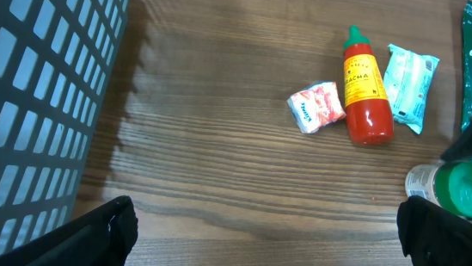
Does the end effector have to travel left to line up with the bottle @ (367, 103)?
no
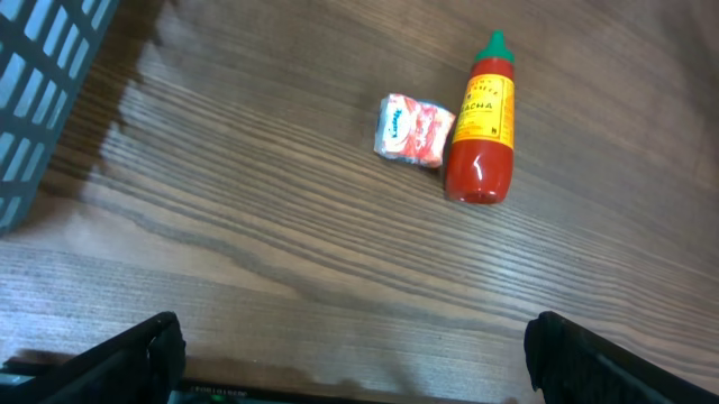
Does the end effector have to travel left to line up with the bottle @ (480, 162)?
no
